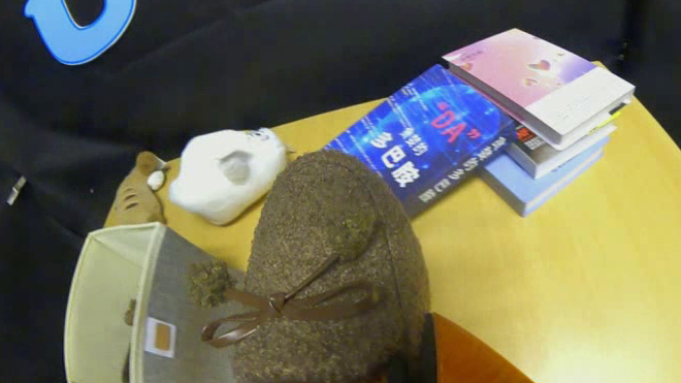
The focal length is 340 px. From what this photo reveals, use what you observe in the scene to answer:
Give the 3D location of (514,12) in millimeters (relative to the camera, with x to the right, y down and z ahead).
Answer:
(326, -417, 523)

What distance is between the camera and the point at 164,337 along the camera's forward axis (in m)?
0.273

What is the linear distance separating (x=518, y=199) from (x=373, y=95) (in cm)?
44.6

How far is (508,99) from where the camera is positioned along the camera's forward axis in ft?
1.187

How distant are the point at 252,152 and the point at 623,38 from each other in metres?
0.890

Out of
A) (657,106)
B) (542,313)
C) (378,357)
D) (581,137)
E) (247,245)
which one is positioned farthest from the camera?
(657,106)

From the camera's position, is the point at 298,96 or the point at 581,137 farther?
the point at 298,96

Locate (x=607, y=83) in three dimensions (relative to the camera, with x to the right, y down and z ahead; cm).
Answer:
(33.3, -16.3, 31.3)

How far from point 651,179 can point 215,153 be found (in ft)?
1.987

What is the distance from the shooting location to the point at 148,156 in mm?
696

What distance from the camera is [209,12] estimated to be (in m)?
0.518

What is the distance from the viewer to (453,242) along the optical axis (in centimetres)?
37.7

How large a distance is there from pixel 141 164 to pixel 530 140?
2.558 feet

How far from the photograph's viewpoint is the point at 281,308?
0.119m

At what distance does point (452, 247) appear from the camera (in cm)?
37.2

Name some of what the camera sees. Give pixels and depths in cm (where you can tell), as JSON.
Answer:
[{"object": "blue book", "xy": [425, 149], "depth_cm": 37.6}, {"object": "wooden table", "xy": [624, 282], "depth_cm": 24.7}, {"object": "white plush toy", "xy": [226, 173], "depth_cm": 45.9}, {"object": "small brown toy", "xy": [135, 194], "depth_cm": 63.6}, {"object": "brown fuzzy shoe", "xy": [331, 267], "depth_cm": 12.8}, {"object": "beige storage box", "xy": [105, 315]}]

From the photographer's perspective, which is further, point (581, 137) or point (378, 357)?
point (581, 137)

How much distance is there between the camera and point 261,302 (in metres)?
0.124
